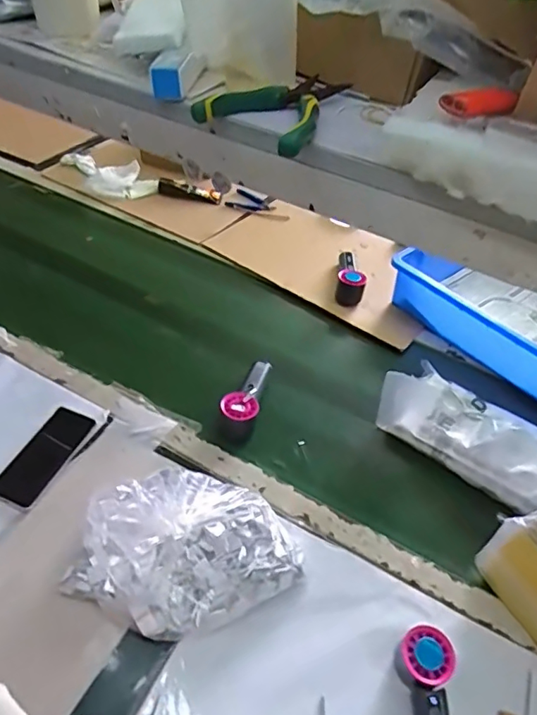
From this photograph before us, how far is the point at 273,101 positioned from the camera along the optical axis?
45.2cm

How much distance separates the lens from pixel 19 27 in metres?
0.57

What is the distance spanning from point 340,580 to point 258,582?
0.10m

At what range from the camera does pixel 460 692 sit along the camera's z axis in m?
0.58

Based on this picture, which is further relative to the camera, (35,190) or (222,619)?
(35,190)

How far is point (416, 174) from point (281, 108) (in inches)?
6.02

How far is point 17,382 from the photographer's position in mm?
834

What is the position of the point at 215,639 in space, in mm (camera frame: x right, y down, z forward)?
(-62, 326, 607)

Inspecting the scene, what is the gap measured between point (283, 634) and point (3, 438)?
48.2 cm

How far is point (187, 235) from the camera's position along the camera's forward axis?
1.25m

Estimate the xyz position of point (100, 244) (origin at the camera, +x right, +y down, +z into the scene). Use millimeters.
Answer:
(-411, -278, 1264)

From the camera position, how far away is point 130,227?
4.041ft

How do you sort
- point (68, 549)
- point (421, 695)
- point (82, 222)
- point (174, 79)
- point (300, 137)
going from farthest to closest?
point (82, 222) > point (68, 549) > point (421, 695) > point (174, 79) > point (300, 137)

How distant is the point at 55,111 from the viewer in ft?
1.78

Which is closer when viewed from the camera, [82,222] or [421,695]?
[421,695]

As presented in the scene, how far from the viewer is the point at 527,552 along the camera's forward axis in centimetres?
69.1

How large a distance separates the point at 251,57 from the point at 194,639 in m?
0.62

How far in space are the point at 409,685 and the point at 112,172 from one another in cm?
118.2

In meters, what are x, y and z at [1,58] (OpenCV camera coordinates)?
(-0.282, -0.316, 0.542)

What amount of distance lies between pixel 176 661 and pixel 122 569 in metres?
0.12

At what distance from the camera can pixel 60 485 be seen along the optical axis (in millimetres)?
719

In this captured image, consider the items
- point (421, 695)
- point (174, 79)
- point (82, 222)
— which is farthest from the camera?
point (82, 222)

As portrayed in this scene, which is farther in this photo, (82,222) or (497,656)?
(82,222)
